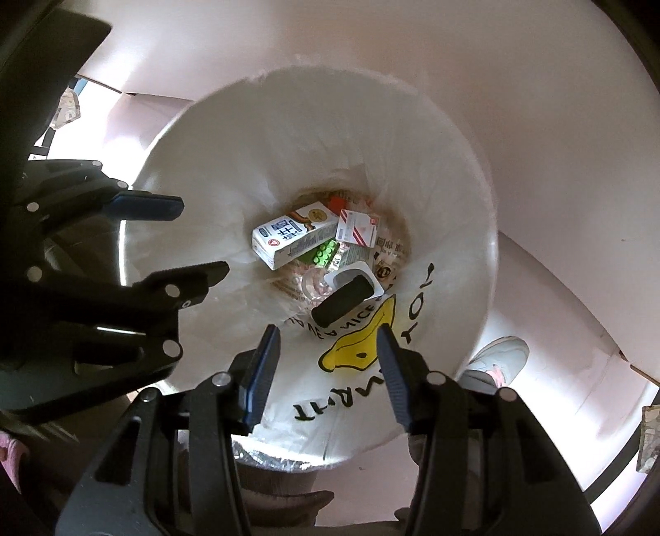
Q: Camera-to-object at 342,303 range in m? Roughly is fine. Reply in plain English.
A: The depth is 0.33 metres.
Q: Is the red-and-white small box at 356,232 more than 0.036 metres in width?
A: Yes.
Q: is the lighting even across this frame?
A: No, there are bright glare patches near the edges while the gripper parts are quite dark.
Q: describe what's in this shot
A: A wrist-camera view looks down past black gripper fingers into a round, whitish container with a yellow cartoon design and a few small items inside, including little boxes and a dark oblong object.
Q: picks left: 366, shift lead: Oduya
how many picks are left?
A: 366 picks
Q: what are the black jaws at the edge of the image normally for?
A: They're for gripping objects so they can be picked up and moved.
